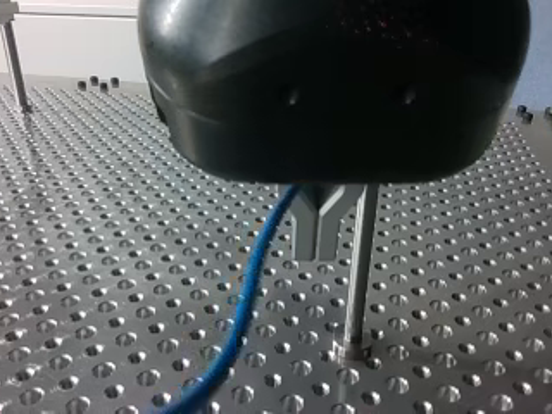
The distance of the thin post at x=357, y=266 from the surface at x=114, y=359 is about 11.1cm.
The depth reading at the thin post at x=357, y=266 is 21.3cm.
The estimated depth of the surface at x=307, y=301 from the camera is 26.5cm.
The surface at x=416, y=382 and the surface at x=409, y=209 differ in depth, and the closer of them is the surface at x=416, y=382.
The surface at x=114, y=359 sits 22.4cm from the camera.
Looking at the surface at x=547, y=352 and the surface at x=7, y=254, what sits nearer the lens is the surface at x=547, y=352.
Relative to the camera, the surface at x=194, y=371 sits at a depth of 21.8cm.
